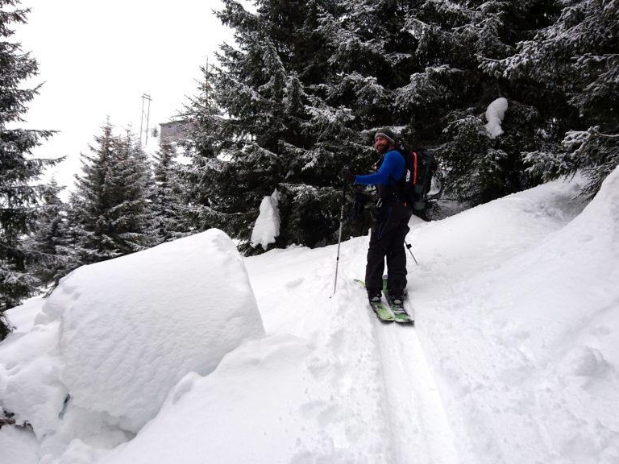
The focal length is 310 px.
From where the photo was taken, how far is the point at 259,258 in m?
9.85

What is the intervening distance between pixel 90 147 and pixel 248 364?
57.1 ft

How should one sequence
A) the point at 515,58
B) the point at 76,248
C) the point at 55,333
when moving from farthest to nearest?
the point at 76,248 → the point at 515,58 → the point at 55,333

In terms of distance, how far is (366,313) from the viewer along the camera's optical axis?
411 centimetres

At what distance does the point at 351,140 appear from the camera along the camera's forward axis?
852 centimetres

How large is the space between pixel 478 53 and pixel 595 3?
305 cm

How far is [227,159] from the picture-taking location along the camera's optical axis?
31.2 ft

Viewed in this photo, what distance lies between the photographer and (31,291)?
8144 millimetres

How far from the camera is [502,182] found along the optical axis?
27.9 feet

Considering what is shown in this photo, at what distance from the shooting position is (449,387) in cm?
262

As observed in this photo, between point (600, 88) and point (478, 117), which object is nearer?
point (600, 88)

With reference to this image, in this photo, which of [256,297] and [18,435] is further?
[256,297]

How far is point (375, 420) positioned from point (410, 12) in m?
10.5

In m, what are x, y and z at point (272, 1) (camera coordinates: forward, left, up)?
(10.30, 1.24, 7.58)

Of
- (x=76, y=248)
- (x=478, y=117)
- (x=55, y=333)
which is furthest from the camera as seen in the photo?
(x=76, y=248)

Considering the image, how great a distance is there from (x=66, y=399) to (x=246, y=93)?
8197mm

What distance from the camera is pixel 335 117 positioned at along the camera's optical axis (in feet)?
26.0

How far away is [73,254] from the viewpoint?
14044 mm

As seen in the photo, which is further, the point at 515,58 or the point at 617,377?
the point at 515,58

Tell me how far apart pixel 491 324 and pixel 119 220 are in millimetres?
15643

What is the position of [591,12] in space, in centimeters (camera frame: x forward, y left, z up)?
(479, -425, 331)

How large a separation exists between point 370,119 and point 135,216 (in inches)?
482

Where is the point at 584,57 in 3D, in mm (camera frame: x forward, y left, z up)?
(4518, -3901, 2477)
